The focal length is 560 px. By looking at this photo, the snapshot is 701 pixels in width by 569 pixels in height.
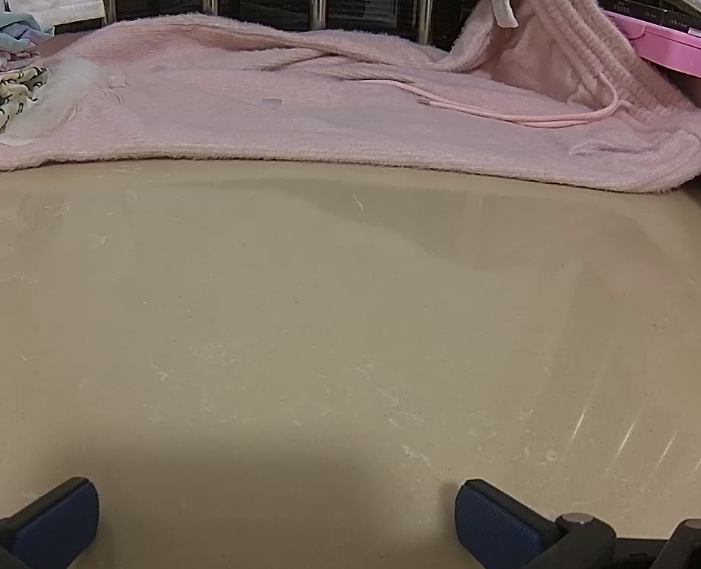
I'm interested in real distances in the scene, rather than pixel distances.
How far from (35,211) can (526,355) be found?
29.5 cm

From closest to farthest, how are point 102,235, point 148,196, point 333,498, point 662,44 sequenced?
point 333,498 → point 102,235 → point 148,196 → point 662,44

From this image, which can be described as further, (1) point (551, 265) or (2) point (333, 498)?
(1) point (551, 265)

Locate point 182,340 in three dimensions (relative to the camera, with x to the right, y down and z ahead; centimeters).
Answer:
(-6.7, 2.2, 21.7)

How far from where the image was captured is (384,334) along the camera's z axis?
231 mm

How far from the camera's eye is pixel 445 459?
0.581 feet

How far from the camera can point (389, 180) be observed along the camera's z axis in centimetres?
37.3

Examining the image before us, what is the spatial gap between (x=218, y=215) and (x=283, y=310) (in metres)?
0.101

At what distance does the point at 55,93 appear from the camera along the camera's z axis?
1.338 feet

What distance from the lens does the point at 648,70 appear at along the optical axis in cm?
48.5

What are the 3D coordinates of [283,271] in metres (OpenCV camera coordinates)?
(-0.032, -0.006, 0.266)

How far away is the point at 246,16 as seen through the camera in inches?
25.60

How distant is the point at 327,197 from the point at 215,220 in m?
0.073

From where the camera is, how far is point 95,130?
38.9 cm

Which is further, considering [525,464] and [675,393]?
[675,393]

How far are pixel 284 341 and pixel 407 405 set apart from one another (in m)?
0.057

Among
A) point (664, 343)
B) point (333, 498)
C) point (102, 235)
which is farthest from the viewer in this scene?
point (102, 235)

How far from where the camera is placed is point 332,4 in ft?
2.139

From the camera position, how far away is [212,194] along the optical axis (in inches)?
13.27

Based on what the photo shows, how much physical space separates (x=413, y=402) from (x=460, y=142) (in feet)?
0.931

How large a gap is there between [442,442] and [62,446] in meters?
0.129

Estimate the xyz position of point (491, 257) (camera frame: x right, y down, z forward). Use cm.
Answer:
(7.5, -1.5, 29.6)

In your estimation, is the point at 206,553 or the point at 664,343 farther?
the point at 664,343
